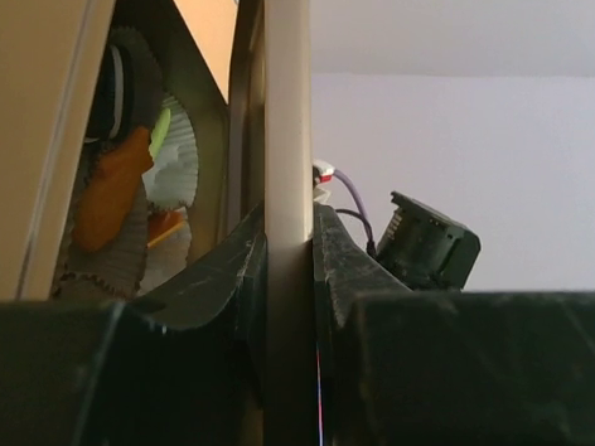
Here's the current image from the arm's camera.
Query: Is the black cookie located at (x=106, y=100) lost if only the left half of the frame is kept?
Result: No
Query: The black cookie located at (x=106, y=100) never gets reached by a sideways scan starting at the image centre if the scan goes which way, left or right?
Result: Right
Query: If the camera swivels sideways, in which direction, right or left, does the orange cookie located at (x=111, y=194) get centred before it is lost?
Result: Left
